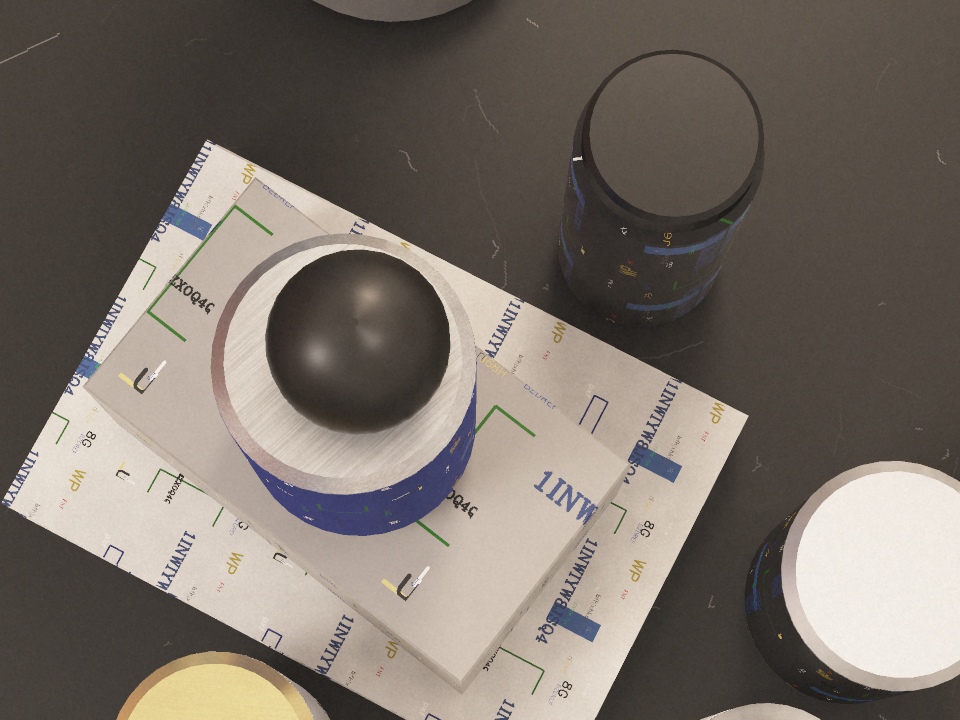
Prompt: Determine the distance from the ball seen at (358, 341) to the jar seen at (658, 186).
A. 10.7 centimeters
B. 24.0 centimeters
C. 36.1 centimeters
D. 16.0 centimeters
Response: D

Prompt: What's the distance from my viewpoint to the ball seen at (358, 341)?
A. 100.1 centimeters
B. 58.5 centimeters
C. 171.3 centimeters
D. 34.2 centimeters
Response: B

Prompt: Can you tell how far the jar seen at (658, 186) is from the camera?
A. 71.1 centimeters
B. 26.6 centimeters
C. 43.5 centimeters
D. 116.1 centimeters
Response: A

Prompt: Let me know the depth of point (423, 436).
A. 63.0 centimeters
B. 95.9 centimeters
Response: A

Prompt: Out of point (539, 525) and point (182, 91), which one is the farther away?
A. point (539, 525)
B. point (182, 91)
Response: B

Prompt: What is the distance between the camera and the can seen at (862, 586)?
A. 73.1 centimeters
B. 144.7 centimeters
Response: A

